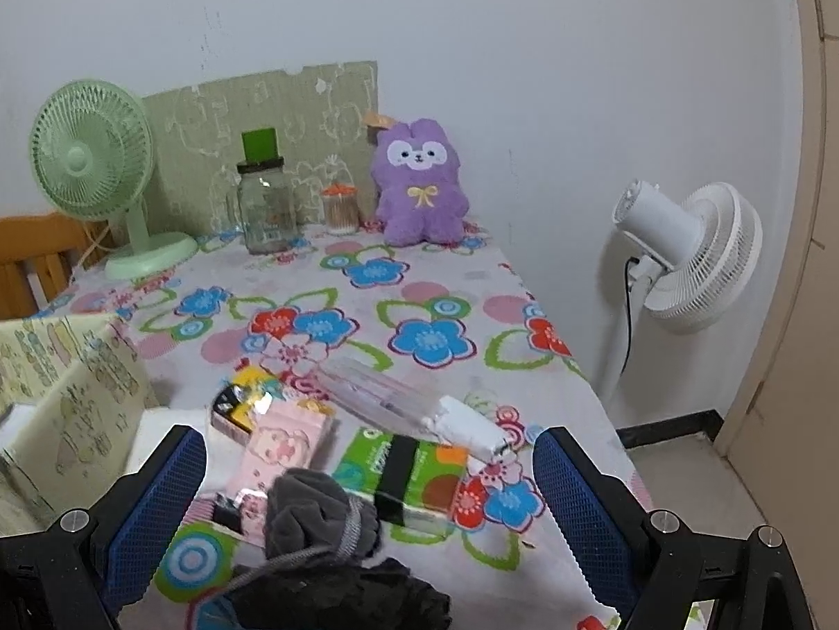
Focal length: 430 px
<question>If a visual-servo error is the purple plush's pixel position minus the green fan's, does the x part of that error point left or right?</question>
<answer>Right</answer>
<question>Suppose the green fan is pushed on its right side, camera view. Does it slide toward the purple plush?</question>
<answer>No</answer>
